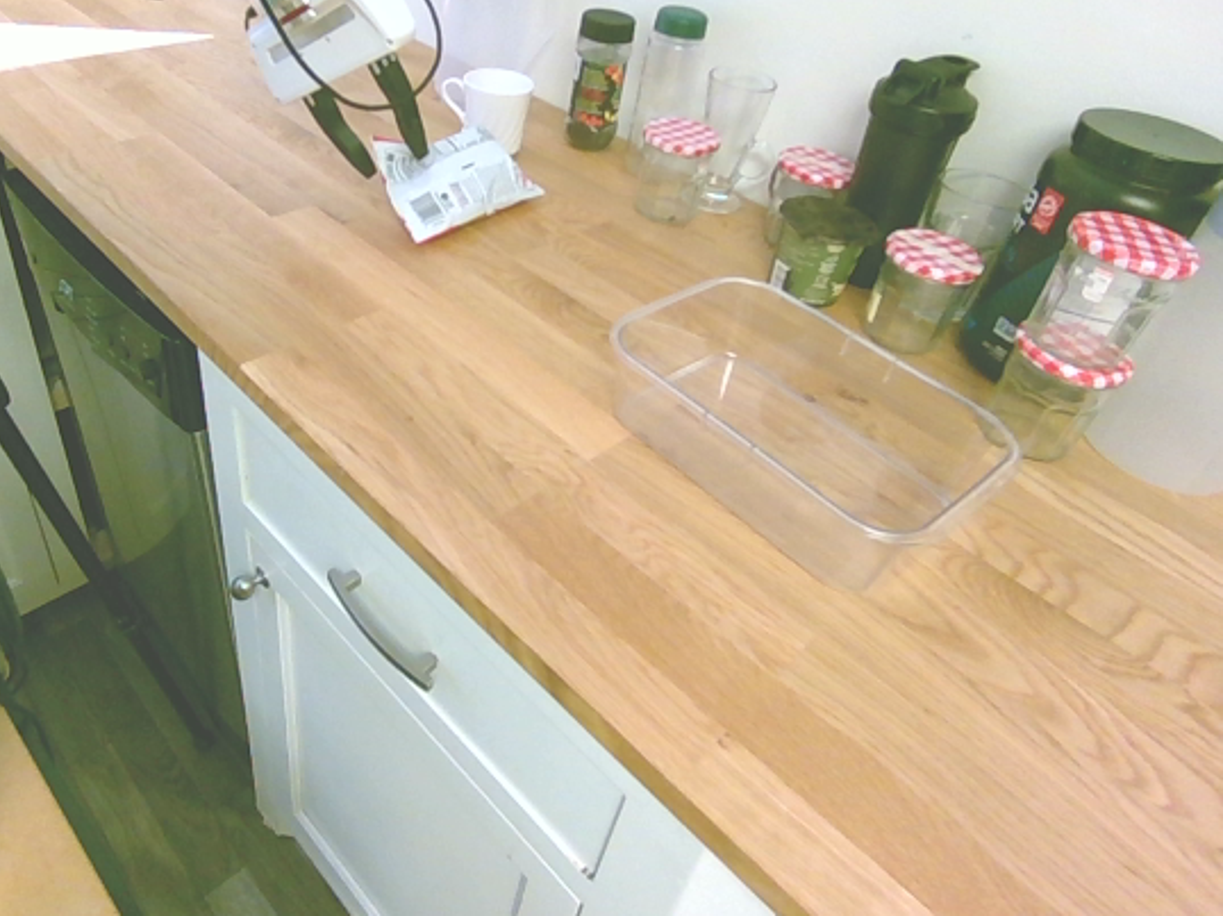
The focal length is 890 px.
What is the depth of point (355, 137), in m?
0.91
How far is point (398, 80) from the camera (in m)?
0.82
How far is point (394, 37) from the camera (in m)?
0.77
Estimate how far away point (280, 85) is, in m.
0.89
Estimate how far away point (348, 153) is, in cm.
90.6
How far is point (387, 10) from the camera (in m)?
0.77
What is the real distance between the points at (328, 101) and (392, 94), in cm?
10.0
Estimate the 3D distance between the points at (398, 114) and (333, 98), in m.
0.10
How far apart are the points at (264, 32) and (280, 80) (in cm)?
4.8
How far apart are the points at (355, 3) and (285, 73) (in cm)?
14.7
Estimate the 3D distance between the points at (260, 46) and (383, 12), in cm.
17.4
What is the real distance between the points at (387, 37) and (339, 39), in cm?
6.0
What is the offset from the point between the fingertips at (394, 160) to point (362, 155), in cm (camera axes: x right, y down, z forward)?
-3.5, -1.0, 2.3
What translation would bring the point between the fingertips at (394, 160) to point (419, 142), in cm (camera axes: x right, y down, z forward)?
2.8, -0.8, -3.9
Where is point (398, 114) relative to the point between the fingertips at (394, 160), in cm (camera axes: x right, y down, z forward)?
1.1, -2.8, -5.9
